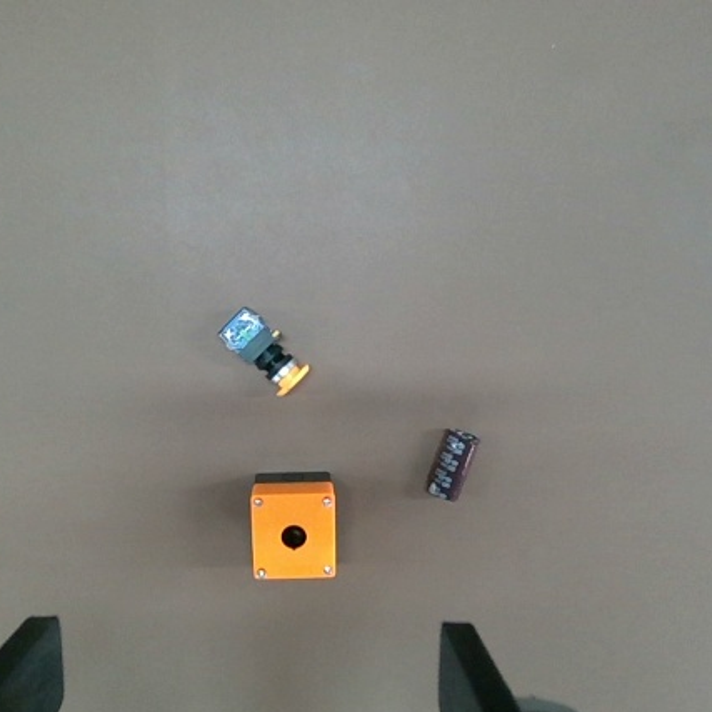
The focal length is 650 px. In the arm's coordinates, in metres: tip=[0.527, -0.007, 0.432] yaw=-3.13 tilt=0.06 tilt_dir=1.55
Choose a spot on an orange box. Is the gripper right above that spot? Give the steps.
Orange box: pixel (295, 526)
Going straight down, the gripper lands at: (283, 391)
Gap right in the image ≈ 0.010 m
Gap up in the image ≈ -0.114 m
Image right, in the arm's axes = (cos(yaw), sin(yaw)) = (cos(-3.13), sin(-3.13)) = (-1.000, -0.012)
Image up, in the arm's axes = (-sin(yaw), cos(yaw)) = (0.012, -1.000)
Move = gap right × image right + gap up × image up = 0.010 × (-1.000, -0.012) + (-0.114) × (0.012, -1.000) = (-0.011, 0.114) m
Target = tip + move = (0.527, -0.007) + (-0.011, 0.114) = (0.516, 0.107) m
Distance to move = √((-0.011)² + 0.114²) = 0.115 m
Lined up (within 0.02 m)? 0.115 ≥ 0.02, so no
